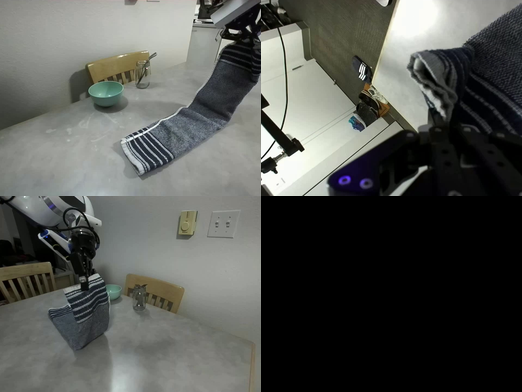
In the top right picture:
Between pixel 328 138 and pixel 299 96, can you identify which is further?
pixel 299 96

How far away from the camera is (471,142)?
11.0 centimetres

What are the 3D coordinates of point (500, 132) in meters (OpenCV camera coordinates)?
(0.067, 0.021, 0.119)

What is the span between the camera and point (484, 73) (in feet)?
0.699

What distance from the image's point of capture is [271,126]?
588 millimetres

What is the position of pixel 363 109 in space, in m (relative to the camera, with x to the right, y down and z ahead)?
(-0.358, 0.141, 2.576)

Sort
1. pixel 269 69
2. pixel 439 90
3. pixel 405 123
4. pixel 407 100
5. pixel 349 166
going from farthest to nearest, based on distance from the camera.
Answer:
pixel 269 69 > pixel 405 123 > pixel 407 100 > pixel 439 90 > pixel 349 166

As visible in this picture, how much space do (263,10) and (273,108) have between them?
1.428m

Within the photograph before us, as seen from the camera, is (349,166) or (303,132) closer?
(349,166)

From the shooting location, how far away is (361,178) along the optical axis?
0.087 metres

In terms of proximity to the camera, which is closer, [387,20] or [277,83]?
[387,20]

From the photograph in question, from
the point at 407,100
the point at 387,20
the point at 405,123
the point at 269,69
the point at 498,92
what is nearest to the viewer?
the point at 498,92

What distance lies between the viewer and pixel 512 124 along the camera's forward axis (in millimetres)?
200

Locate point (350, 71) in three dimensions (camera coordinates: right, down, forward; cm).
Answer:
(-51.5, -33.7, 257.8)

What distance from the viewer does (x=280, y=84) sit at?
2.882 metres

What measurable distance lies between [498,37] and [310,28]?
9.776ft

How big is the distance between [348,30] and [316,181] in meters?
1.478

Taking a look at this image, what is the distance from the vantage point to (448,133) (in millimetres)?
127

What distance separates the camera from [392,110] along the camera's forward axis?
229.2 cm

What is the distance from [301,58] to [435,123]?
3394 mm

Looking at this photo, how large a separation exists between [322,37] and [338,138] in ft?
4.342

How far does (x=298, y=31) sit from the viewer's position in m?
2.775

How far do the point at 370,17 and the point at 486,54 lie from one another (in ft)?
5.671
